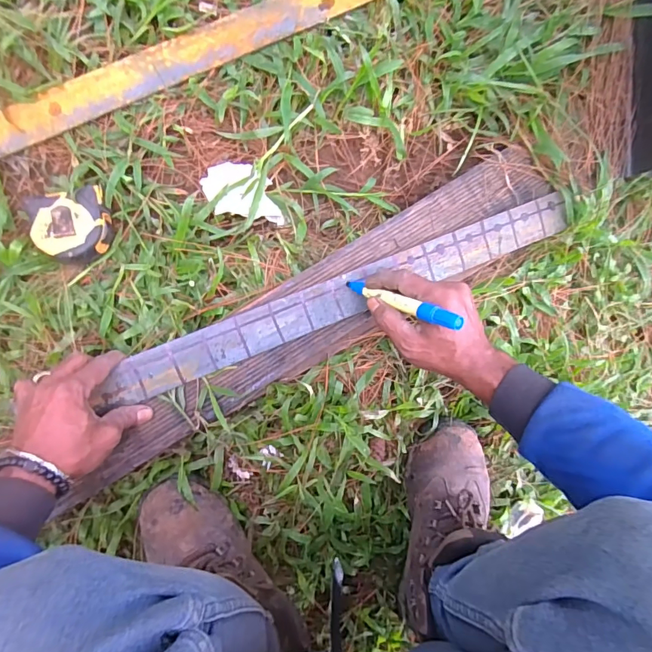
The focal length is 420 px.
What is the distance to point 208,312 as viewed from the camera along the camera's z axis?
0.50 m

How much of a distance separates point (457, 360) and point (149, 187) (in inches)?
15.41

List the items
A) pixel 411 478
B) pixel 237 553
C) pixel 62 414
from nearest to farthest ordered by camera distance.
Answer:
pixel 62 414
pixel 237 553
pixel 411 478

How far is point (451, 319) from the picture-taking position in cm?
37.3

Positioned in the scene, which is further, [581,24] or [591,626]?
[581,24]

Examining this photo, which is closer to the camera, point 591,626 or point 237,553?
point 591,626

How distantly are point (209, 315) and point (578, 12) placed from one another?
571mm

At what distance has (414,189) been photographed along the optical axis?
1.831 ft

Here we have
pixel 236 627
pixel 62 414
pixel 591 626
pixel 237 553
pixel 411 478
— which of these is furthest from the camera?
pixel 411 478

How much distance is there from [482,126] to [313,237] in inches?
10.24

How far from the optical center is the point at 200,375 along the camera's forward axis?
47.8 cm

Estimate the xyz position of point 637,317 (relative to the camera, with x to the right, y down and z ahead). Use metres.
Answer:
(0.432, -0.011, 0.588)

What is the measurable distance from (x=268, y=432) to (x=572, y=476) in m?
0.34

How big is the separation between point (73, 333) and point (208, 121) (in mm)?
294

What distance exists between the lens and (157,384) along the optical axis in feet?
1.54

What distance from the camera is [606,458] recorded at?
0.32 meters

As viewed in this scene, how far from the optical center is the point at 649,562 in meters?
0.20

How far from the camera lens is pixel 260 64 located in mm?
500

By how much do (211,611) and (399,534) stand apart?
36.9 cm

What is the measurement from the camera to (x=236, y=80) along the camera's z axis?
502 mm

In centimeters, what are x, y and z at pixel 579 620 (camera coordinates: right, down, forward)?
(12.4, 14.4, 20.7)

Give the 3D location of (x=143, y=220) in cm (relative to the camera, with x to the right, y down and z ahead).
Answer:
(-21.7, -12.5, 50.4)
